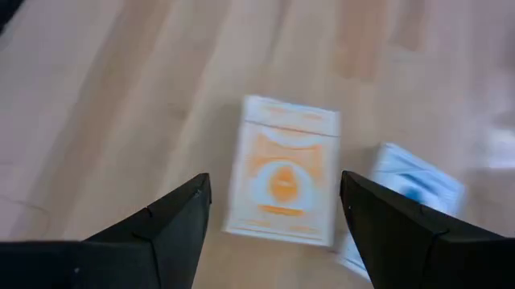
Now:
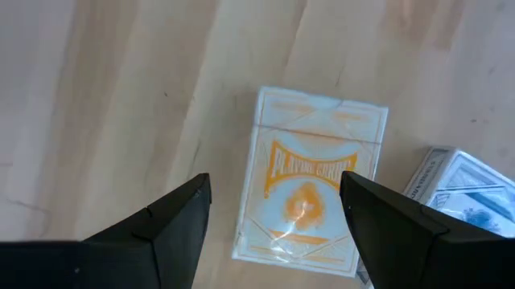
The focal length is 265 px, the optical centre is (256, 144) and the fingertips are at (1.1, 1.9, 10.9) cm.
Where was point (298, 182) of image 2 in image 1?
[278, 165]
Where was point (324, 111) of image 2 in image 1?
[295, 113]
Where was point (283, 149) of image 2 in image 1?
[266, 139]
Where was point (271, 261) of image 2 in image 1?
[257, 233]
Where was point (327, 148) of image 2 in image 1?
[299, 139]
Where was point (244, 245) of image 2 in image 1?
[234, 218]
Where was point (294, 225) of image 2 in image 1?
[276, 200]
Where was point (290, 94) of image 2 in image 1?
[269, 100]
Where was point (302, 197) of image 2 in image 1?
[282, 176]
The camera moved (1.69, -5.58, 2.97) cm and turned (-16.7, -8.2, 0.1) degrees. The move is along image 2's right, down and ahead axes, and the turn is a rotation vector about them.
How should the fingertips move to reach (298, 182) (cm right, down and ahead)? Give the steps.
Same point in image 1: (278, 165)
Lens distortion: small
Corrected for the turn = (278, 165) rotated by (16.7, 8.2, -0.1) degrees = (318, 86)
Shift in y = 86 - 182 = -96 px
Pixels from centre = 86 - 144 = -58 px
Depth = (focal length * move down - pixels from centre * move ahead) / shift = (265 * (-5.58) - (-58) * 2.97) / (-96) = (-1478.7 - (-172.26)) / (-96) = -1306.44 / (-96) = 13.6 cm
Right of the camera = (x - centre x) * depth / focal length = (298 - 256) * 13.6 / 265 = 2.2 cm
Down from the camera = (y - centre y) * depth / focal length = (182 - 144) * 13.6 / 265 = 2.0 cm
From the fingertips = (right, down, depth) - fingertips = (2.2, 2.0, 13.6) - (1.1, 1.9, 10.9) = (1.1, 0.1, 2.7) cm
Is that point where the fingertips would close? no
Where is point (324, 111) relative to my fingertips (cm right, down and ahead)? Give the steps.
Same point in image 1: (295, 113)
Lens distortion: small
Corrected for the turn = (295, 113) rotated by (16.7, 8.2, -0.1) degrees = (340, 27)
Shift in y = 27 - 111 = -84 px
Pixels from centre = 27 - 144 = -117 px
Depth = (focal length * move down - pixels from centre * move ahead) / shift = (265 * (-5.58) - (-117) * 2.97) / (-84) = (-1478.7 - (-347.49)) / (-84) = -1131.21 / (-84) = 13.5 cm
Right of the camera = (x - centre x) * depth / focal length = (324 - 256) * 13.5 / 265 = 3.5 cm
Down from the camera = (y - centre y) * depth / focal length = (111 - 144) * 13.5 / 265 = -1.7 cm
From the fingertips = (right, down, depth) - fingertips = (3.5, -1.7, 13.5) - (1.1, 1.9, 10.9) = (2.4, -3.6, 2.6) cm
Is that point where the fingertips would close? no
